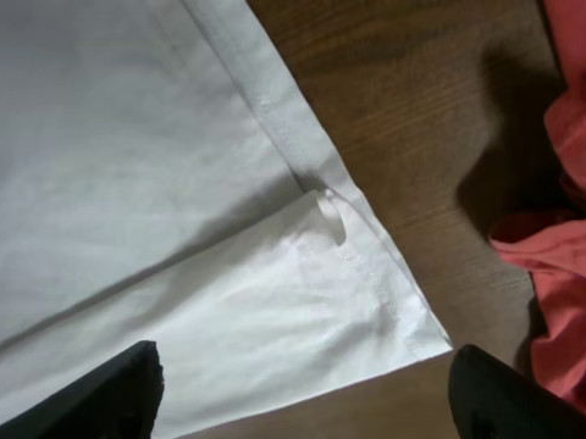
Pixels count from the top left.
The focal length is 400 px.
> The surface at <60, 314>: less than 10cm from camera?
no
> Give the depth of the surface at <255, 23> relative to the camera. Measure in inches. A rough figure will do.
Looks like 7in.
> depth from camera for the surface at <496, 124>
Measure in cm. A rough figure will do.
That's 17cm.
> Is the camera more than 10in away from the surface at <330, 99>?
no
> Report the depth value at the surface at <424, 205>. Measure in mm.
Depth: 188mm.
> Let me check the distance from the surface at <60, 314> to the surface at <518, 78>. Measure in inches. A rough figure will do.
I get 11in.
